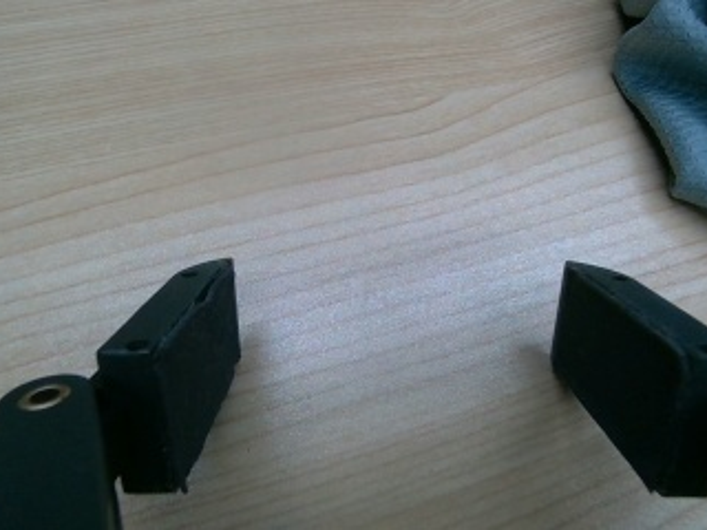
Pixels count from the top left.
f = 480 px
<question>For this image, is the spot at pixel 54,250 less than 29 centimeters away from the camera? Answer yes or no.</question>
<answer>yes</answer>
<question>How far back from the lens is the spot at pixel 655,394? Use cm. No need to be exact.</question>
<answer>7</answer>
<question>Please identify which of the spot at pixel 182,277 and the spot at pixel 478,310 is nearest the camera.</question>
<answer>spot at pixel 182,277</answer>
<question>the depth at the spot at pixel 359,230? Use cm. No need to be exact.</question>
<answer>12</answer>
